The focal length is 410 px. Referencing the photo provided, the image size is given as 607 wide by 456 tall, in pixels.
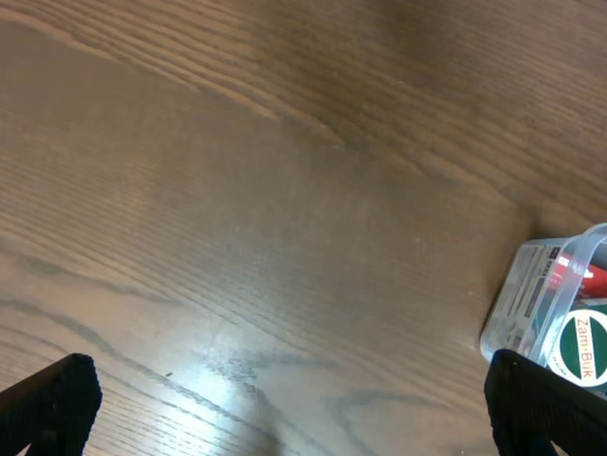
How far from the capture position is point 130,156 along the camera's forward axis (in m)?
0.356

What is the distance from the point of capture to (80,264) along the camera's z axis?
0.354m

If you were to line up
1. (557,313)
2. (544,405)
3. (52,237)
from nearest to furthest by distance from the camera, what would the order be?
(544,405) → (557,313) → (52,237)

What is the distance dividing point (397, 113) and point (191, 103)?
0.594 feet

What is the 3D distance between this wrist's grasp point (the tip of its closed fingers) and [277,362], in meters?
0.277

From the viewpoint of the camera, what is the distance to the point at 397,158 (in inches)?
14.27

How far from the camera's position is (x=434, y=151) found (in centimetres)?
36.4

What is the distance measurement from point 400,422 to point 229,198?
0.246 metres

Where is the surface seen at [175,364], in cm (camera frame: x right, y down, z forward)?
(-11.3, 12.0, 35.5)

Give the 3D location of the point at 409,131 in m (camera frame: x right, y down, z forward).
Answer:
(0.092, -0.084, 0.363)

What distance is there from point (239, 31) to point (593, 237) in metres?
0.314

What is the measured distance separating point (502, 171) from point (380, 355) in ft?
0.630

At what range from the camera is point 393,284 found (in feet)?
1.186

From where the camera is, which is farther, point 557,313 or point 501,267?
point 501,267

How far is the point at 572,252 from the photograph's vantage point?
286mm

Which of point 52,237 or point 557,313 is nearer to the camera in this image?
point 557,313

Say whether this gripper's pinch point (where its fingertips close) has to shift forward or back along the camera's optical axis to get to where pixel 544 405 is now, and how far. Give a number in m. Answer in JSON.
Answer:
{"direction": "back", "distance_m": 0.018}

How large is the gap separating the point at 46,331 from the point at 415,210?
0.343m

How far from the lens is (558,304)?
26.6 centimetres

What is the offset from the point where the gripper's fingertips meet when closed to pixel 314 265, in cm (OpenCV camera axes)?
(1.5, -0.1, 26.5)

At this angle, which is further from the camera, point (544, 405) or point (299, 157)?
point (299, 157)

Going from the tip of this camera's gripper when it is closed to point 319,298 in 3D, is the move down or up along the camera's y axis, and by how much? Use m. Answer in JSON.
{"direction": "down", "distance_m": 0.027}

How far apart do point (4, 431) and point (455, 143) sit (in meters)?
0.367

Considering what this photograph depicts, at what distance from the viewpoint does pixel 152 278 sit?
35.5 centimetres

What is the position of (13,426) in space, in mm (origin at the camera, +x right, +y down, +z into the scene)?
(-48, 33, 65)

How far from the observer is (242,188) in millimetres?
358

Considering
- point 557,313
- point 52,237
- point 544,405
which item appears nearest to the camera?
point 544,405
